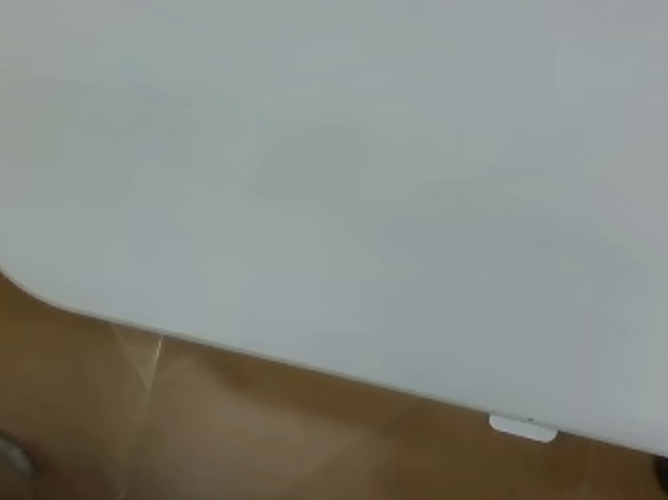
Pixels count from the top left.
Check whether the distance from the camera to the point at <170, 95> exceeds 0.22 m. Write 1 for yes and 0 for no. 1
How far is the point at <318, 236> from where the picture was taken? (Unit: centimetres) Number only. 42.9
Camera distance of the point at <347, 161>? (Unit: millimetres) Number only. 432
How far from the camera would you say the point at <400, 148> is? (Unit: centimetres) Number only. 43.2
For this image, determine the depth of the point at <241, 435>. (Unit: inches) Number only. 40.8
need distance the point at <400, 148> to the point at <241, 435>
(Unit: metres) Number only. 0.637
